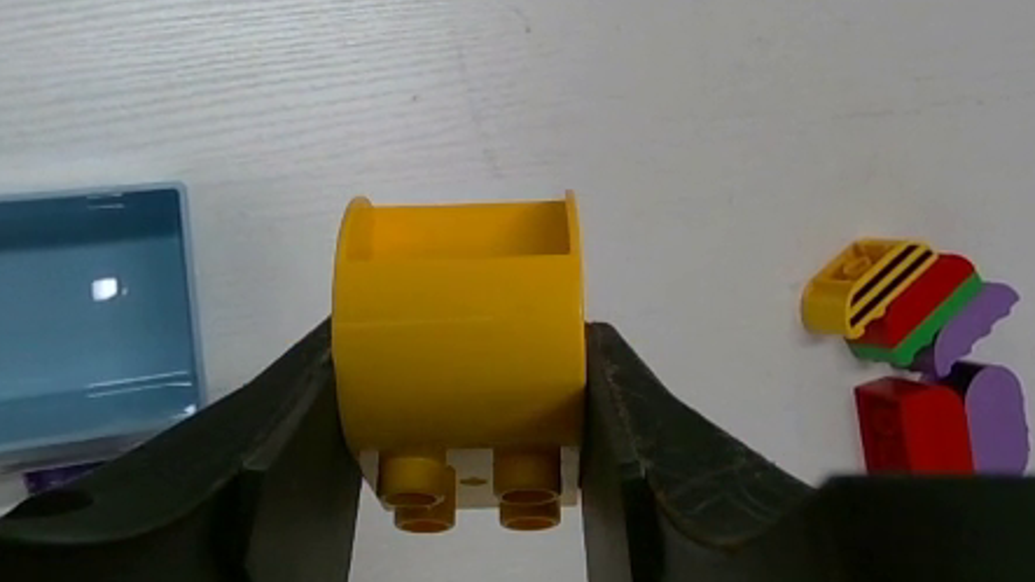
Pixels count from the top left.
Making a collage where they overlap and the real depth order is kept, which of the yellow block at x=459, y=302 or the yellow lego at x=867, y=274 goes behind?
1) the yellow lego
2) the yellow block
1)
If the camera pans steadily, which direction, left or right, makes the green lego brick at x=905, y=354 drop out of view soonest?
1) right
2) left
2)
Suppose the image is cut in two down the middle and only the left piece is saved. Is the yellow lego at x=867, y=274 in the saved piece?
1) no
2) yes
1)
Would a hand coming straight in from the right edge of the frame pass the yellow lego at x=867, y=274's horizontal position before reaching the yellow block at x=459, y=302's?
1) yes
2) no
1)
Suppose you list the objects from nearest to farthest relative to the camera. Is the yellow block at x=459, y=302 listed later than the green lego brick at x=905, y=354?
1) yes
2) no
2)
If the green lego brick at x=905, y=354 gets towed away from the middle of the image, which side goes first, right or left?
1) right
2) left
1)
